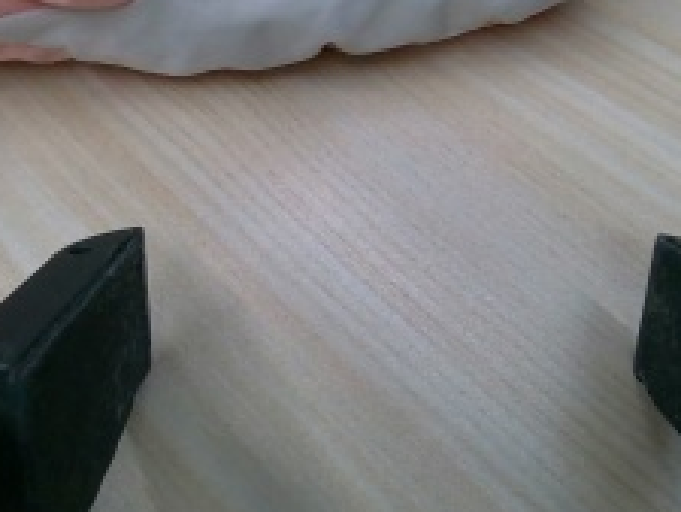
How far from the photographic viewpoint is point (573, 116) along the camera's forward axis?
0.125 m

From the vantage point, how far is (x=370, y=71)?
13.0 centimetres

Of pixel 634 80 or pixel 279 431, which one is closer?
pixel 279 431

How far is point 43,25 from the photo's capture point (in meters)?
0.116

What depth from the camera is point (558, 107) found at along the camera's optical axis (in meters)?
0.126

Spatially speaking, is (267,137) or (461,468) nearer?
(461,468)

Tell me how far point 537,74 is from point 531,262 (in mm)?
42

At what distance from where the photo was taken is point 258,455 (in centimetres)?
9.8

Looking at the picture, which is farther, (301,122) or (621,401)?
(301,122)

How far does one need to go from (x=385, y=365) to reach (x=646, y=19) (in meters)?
0.094

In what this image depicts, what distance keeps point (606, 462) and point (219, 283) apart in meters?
0.065

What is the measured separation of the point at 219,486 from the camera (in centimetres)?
9.6

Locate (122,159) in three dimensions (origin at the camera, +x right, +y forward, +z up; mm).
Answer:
(-40, 120, 18)

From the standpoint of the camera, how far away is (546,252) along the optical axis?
4.43 inches

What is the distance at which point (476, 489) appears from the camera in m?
0.096

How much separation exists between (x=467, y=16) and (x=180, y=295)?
73mm

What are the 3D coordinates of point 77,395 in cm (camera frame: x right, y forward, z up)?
(-2.7, 6.8, -1.4)

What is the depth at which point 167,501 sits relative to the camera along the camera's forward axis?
0.312 feet

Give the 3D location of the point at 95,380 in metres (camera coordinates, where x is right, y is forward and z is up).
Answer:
(-0.027, 0.072, -0.013)

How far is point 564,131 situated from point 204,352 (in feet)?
0.253
